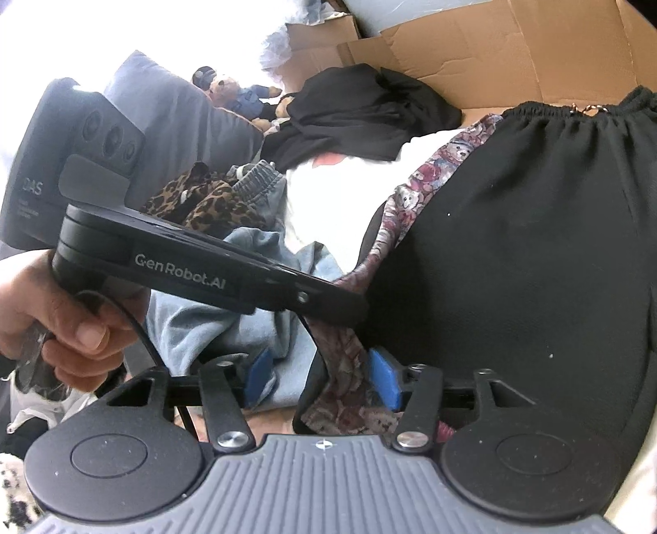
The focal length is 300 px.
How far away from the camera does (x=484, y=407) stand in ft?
0.20

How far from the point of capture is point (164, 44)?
54.8 centimetres

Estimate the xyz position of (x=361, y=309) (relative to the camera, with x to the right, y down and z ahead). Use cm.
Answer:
(2.0, 1.7, 15.8)

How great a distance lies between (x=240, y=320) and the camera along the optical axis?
0.30 metres

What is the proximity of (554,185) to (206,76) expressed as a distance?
79.5 cm

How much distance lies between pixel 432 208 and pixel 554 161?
168 millimetres

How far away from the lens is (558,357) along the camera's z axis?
15.7 cm

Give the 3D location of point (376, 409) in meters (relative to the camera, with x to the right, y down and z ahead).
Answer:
(0.037, 0.092, 0.196)

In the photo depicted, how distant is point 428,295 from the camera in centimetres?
25.5

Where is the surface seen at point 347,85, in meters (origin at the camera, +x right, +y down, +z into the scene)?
(0.049, -0.415, 0.564)

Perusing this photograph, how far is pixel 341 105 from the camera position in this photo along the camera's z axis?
21.78 inches

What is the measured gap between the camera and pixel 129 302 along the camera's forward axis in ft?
0.40

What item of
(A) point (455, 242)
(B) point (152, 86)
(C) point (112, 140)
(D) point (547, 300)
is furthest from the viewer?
(B) point (152, 86)

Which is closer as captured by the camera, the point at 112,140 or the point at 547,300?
the point at 112,140

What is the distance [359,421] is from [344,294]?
10.9 centimetres

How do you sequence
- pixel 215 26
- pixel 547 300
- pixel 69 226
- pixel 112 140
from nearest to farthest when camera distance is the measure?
pixel 69 226, pixel 112 140, pixel 547 300, pixel 215 26

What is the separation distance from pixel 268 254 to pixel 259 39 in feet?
2.03

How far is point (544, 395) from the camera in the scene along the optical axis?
0.15m

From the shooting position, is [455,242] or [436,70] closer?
[455,242]

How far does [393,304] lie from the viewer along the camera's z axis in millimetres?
268

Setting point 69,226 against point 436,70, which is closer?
point 69,226

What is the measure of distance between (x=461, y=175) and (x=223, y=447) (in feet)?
1.25

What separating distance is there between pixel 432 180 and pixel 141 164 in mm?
536
